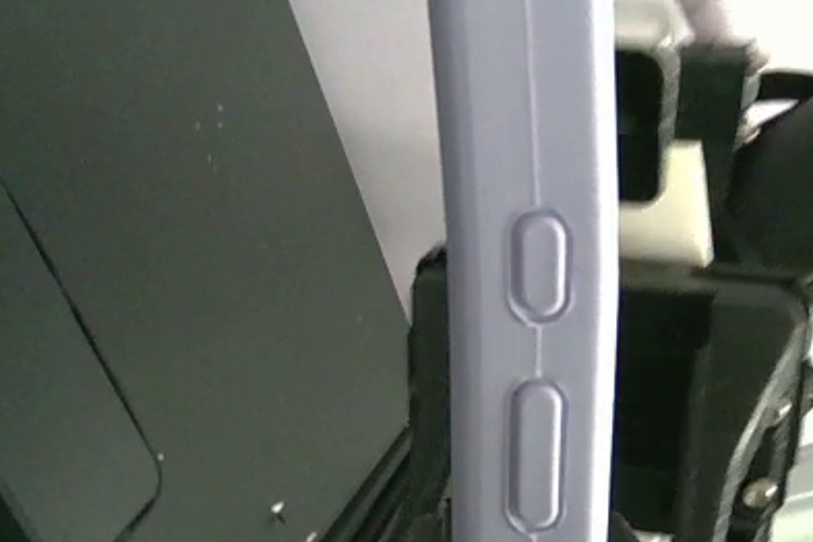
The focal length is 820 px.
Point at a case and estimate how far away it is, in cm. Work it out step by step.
Pixel: (516, 185)
Edges: (448, 268), (617, 264)
Apparent span = sqrt((617 - 448)**2 + (268 - 264)**2) = 169 px
Physical span ~ 1.3 cm
Depth = focal length * physical span / apparent span = 820 * 1.3 / 169 = 6.3 cm
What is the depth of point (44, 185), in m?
0.344
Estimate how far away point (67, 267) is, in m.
0.343
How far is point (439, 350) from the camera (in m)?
0.170
